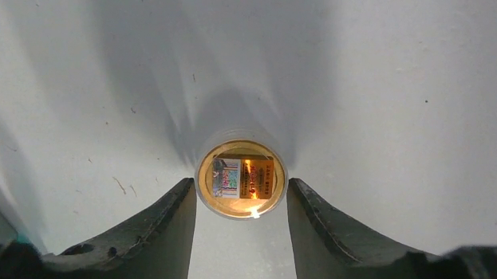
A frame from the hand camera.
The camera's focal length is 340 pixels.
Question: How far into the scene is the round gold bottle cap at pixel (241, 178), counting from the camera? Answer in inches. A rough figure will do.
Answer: 6 inches.

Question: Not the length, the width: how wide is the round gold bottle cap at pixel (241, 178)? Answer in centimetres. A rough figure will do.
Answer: 4 centimetres.

